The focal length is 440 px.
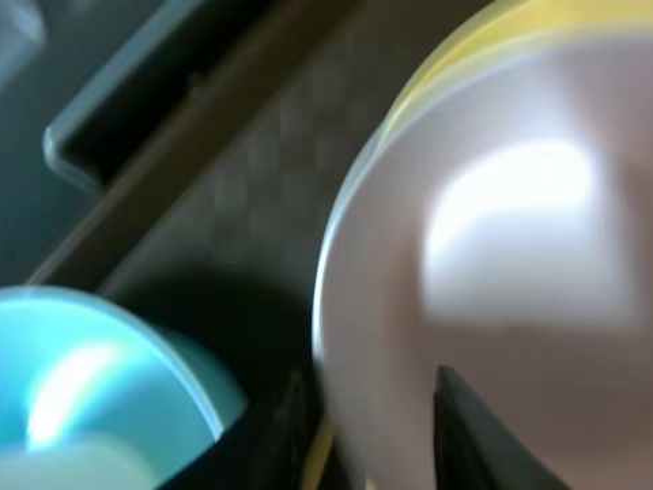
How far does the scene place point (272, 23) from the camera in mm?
161

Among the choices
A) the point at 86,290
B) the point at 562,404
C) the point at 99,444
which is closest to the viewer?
the point at 562,404

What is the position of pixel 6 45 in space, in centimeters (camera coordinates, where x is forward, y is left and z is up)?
(11.9, 8.1, 5.1)

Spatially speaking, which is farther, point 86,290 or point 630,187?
point 86,290

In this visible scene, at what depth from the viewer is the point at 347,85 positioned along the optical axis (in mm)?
160

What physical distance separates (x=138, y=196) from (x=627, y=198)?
6.42 inches

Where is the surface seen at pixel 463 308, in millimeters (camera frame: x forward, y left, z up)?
(130, -41, -19)

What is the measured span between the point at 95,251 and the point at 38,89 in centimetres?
6.0

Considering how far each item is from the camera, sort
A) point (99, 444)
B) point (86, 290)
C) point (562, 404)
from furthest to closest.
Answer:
point (86, 290) > point (99, 444) > point (562, 404)

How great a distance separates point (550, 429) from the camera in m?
0.12

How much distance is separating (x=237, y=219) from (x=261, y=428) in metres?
0.10

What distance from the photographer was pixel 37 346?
14.3 cm

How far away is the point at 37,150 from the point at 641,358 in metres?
0.19

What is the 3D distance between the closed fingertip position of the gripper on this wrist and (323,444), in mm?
54

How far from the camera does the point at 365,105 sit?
0.16 metres

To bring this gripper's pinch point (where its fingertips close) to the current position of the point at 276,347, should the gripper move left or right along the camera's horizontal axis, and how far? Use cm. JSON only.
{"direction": "left", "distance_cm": 2.4}

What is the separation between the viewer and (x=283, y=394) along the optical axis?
8.0cm

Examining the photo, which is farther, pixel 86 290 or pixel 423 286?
pixel 86 290

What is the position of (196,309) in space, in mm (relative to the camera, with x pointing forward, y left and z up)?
(158, 45, -23)

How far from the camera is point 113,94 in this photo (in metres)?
0.15

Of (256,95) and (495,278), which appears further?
(256,95)

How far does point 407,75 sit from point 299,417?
120 millimetres

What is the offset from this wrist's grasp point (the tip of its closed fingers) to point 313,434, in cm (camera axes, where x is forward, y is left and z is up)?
(4.6, 1.2, -2.6)

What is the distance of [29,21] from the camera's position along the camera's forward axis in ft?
0.39

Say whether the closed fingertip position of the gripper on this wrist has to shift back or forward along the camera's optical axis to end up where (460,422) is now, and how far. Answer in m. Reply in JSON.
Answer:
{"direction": "back", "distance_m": 0.027}

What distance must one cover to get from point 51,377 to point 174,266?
54 millimetres

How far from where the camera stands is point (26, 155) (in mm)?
142
